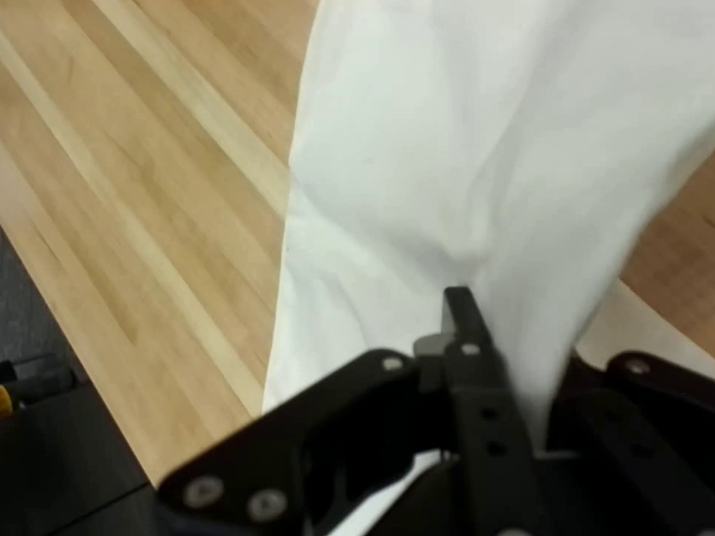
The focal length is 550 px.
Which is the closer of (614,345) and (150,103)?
(614,345)

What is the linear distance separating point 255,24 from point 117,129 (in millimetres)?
171

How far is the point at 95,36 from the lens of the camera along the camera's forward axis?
0.411 metres

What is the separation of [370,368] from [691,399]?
0.064 meters

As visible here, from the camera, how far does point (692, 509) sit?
70 mm

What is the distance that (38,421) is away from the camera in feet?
6.974

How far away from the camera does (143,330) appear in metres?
0.446

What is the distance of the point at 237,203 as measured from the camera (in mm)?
342

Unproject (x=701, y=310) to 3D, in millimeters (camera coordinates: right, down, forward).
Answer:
(122, 15, 188)

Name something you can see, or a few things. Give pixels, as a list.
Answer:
- cloth [387, 186]

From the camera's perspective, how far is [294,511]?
8.5 centimetres

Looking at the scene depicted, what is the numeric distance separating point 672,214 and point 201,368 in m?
0.321

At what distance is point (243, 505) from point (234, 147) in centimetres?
28.0

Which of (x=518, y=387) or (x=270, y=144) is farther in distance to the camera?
(x=270, y=144)

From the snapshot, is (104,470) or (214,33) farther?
(104,470)

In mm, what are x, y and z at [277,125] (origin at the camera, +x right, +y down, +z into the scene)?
(-44, -80, 307)

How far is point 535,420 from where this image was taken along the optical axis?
0.112 m

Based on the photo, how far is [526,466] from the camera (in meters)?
0.081
